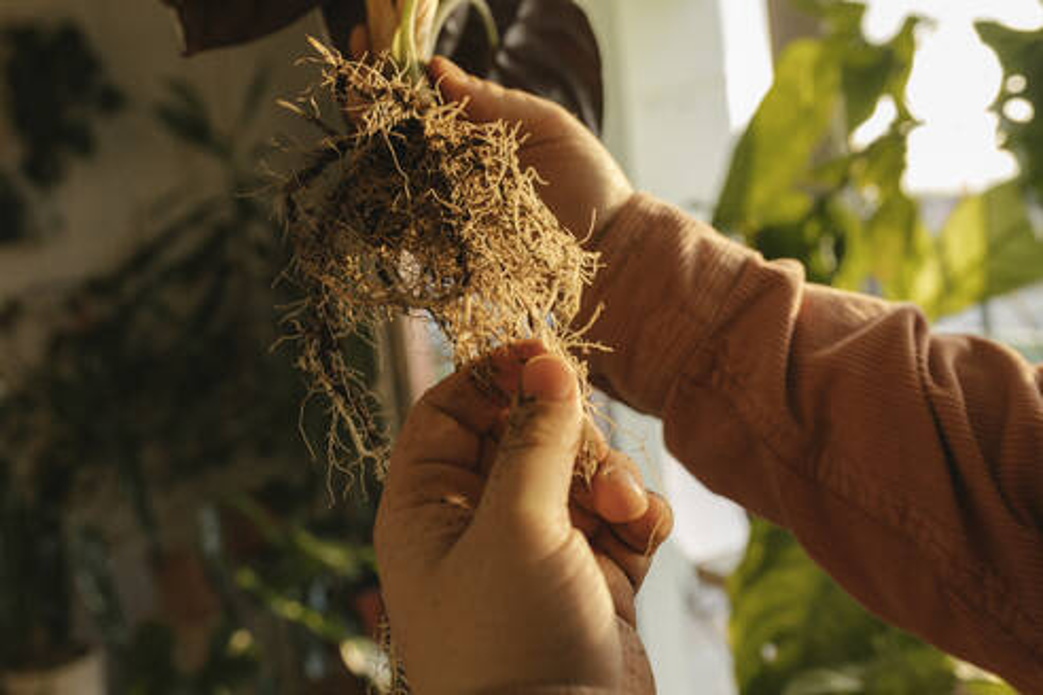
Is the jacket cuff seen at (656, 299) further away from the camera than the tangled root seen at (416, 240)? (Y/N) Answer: Y.
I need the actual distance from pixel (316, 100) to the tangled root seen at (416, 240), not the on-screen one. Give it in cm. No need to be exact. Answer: 6 centimetres.
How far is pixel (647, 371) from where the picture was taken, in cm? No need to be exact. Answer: 44 centimetres.
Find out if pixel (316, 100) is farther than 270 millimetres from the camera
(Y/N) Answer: Y.
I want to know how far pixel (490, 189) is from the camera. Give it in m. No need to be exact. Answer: 0.35 metres.
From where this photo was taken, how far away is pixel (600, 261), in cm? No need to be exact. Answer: 43 centimetres.
